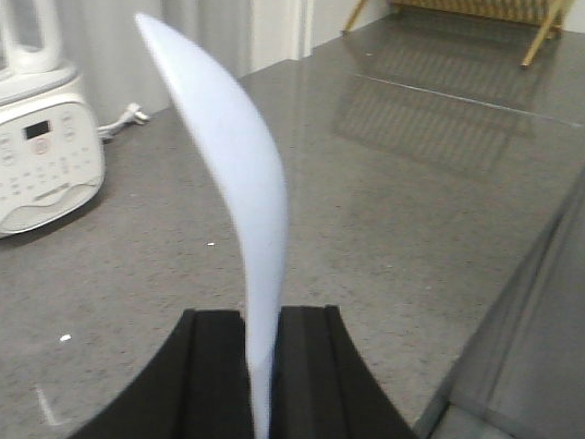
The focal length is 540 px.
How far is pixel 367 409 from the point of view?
3.27 inches

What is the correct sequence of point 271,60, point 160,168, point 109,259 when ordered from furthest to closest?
point 271,60, point 160,168, point 109,259

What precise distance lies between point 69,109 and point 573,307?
963 millimetres

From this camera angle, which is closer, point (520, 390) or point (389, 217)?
point (389, 217)

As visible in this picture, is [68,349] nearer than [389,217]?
Yes

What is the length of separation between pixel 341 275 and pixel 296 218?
11.5 cm

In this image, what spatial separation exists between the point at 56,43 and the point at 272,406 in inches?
23.43

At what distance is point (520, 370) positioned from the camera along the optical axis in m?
1.138

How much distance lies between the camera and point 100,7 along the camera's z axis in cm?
79.9

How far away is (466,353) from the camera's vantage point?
0.508m

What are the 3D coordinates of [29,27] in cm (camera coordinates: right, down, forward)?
(-28.9, -21.2, 57.9)

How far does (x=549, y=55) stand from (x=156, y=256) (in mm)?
1035

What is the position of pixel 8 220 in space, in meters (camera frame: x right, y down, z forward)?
(-0.308, 0.001, 0.571)

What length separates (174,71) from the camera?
101 millimetres

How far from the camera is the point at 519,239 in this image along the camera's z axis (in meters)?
0.658

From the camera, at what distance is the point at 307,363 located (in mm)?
94

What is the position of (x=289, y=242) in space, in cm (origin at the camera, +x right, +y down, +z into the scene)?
(-0.4, 2.7, 62.2)

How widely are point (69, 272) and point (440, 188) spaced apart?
48.6cm

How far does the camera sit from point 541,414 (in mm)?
1168

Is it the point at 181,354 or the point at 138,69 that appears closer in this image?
the point at 181,354

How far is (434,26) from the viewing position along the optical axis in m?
1.403

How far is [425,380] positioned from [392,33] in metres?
1.069

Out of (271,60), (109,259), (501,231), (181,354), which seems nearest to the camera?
(181,354)
